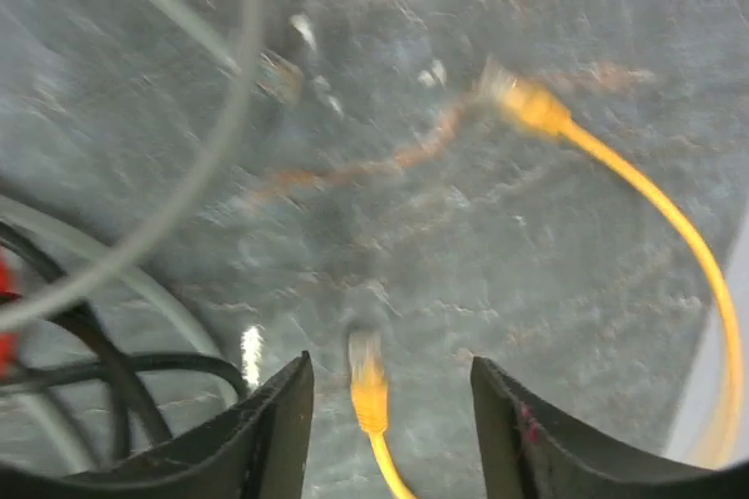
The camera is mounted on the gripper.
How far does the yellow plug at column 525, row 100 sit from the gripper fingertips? 121 mm
